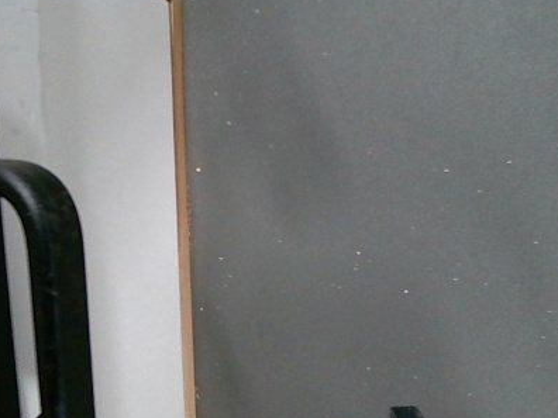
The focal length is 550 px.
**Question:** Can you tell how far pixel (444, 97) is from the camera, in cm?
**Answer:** 25.0 cm

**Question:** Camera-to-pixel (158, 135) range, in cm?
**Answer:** 25.5 cm

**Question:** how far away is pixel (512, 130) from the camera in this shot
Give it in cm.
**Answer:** 24.4 cm

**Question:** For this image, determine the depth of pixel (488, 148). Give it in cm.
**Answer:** 24.7 cm

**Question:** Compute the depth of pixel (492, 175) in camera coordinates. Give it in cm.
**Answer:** 24.8 cm

